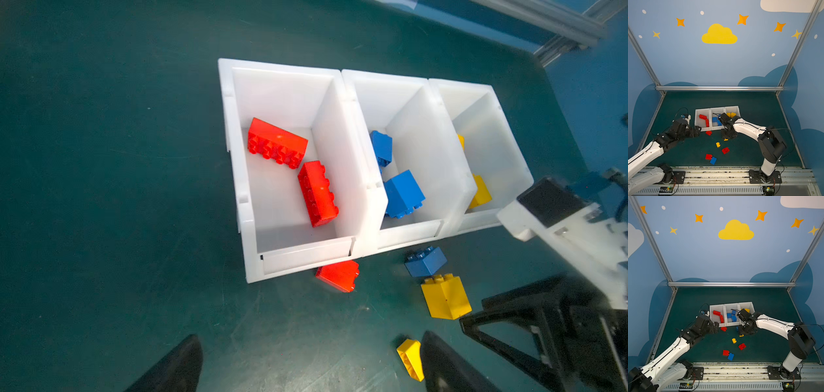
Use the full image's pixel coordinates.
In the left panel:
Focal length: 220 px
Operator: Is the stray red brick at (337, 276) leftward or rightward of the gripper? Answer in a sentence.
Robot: For alignment with the stray red brick at (337, 276), the direction of travel is right.
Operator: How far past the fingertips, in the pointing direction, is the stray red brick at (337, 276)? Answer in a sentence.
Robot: The stray red brick at (337, 276) lies ahead of the gripper tips, along the gripper axis, by 12 cm.
